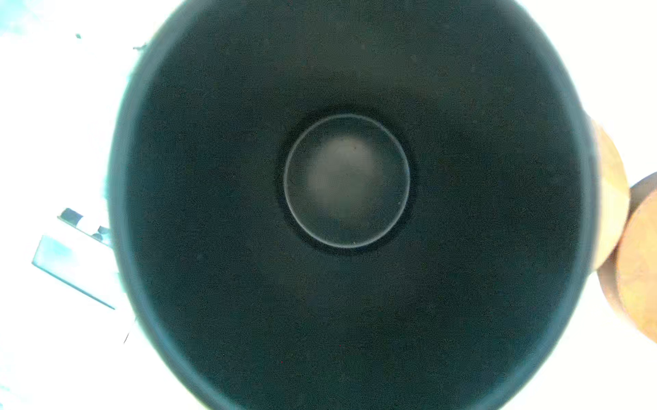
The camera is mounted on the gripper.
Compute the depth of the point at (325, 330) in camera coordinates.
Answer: ~7.8 cm.
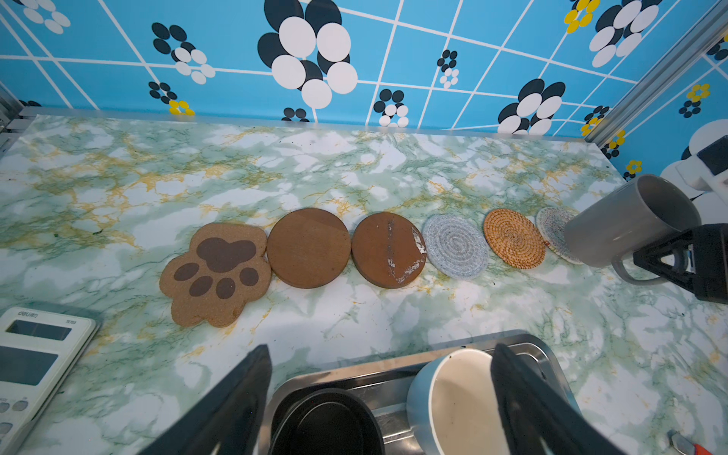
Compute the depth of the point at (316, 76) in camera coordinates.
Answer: ~45.7 cm.
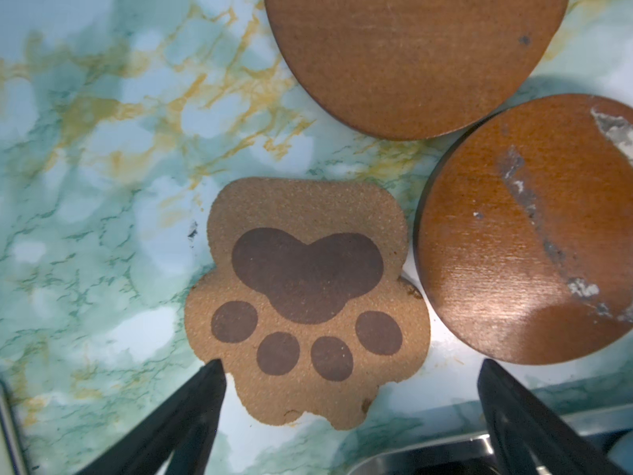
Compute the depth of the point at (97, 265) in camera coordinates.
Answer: ~14.9 cm.
